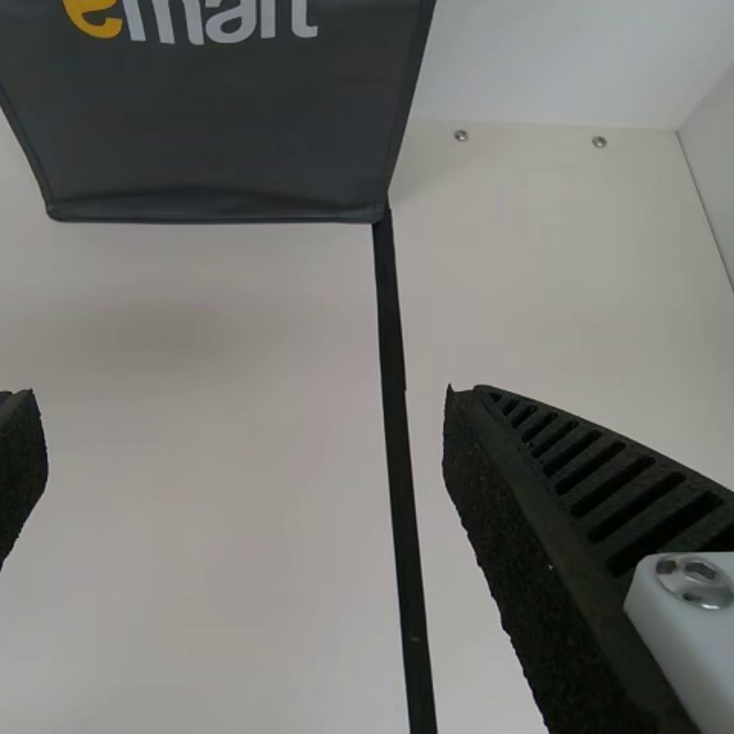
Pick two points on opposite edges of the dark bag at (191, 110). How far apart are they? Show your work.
True size: about 28.7 cm
Edge pixels: (5, 110), (407, 110)
Size in pixels = 407 - 5 = 402 px
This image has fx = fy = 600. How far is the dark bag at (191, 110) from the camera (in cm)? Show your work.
Depth = focal length * true size / size in pixels = 600 * 28.7 / 402 = 42.8 cm
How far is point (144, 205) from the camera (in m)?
0.510
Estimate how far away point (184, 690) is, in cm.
37.6
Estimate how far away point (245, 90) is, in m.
0.400
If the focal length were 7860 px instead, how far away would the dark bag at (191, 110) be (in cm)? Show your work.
Depth = focal length * true size / size in pixels = 7860 * 28.7 / 402 = 561.1 cm
